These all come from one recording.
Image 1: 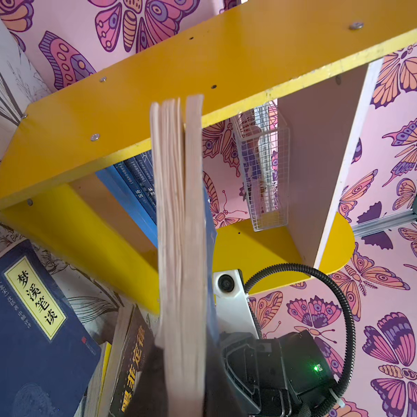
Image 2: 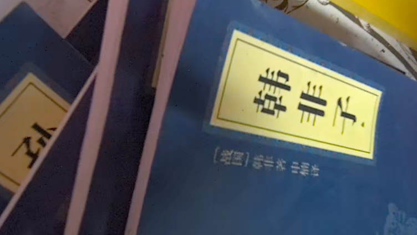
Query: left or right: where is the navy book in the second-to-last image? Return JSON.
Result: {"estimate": "left"}
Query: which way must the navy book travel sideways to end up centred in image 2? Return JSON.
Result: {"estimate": "left"}
